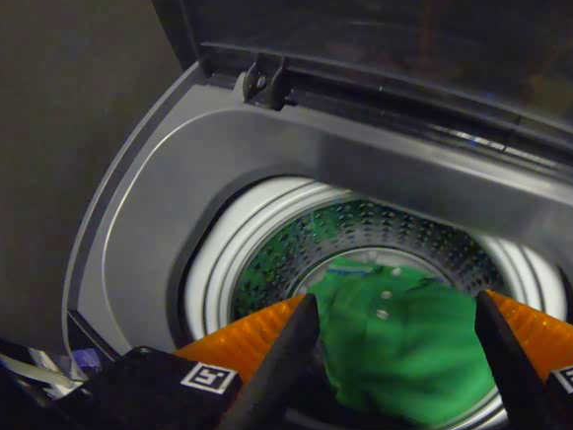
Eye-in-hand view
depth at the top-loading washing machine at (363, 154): 22.0 cm
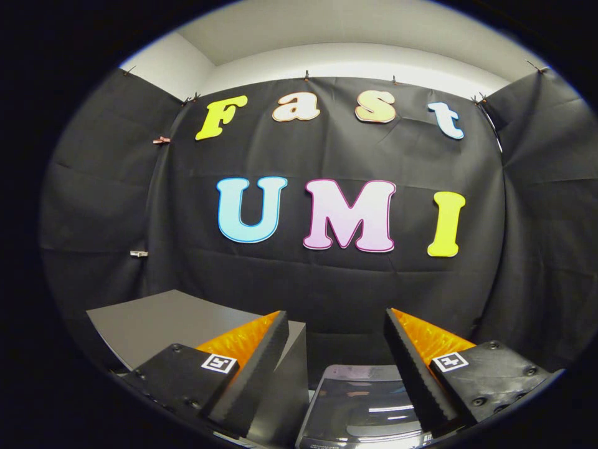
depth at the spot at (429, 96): 66.2 cm
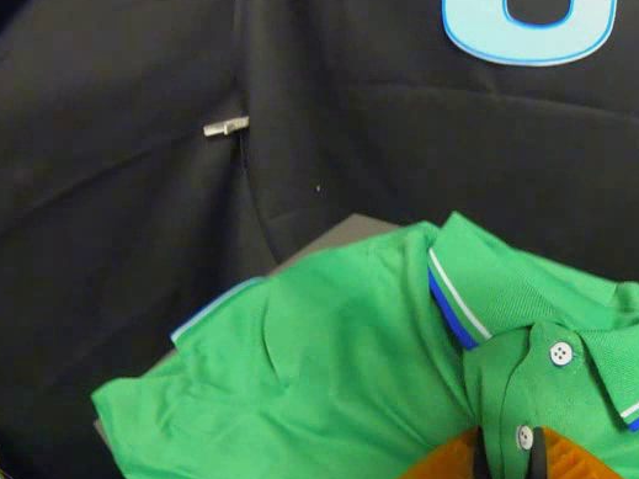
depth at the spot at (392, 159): 83.4 cm
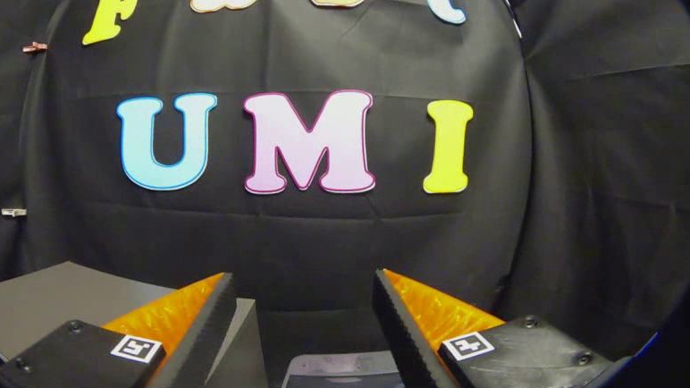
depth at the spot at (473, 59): 79.1 cm
